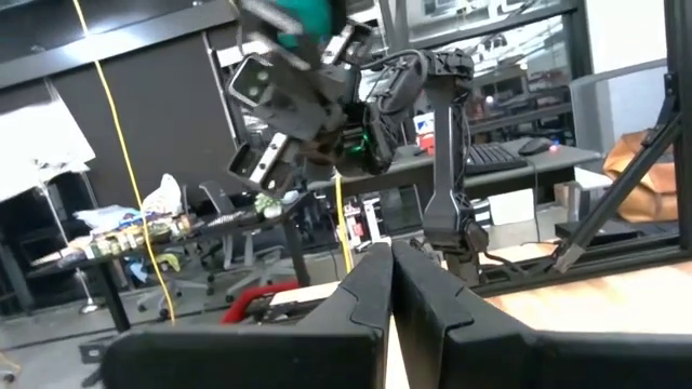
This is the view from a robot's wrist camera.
From where this photo was taken, how far away is the spot at pixel (x=620, y=84) (m)?
=> 1.40 metres
How long would a straight line from the spot at pixel (x=620, y=84) to the spot at pixel (x=399, y=215) be (m)?
=> 2.44 metres
How far is the spot at pixel (x=399, y=215) from me, looking through this camera (m)?
=> 3.69 metres
Is the spot at pixel (x=489, y=25) in front of the spot at pixel (x=669, y=277), as seen from the camera?
=> Nope
